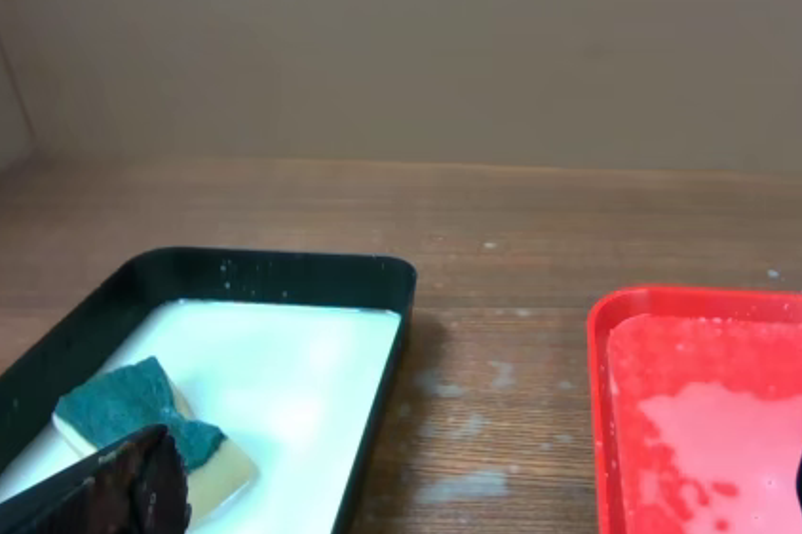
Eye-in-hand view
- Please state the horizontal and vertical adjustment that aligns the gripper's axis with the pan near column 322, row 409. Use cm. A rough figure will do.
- left 9 cm, then down 15 cm
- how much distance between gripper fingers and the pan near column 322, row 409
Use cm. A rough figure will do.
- approx. 26 cm
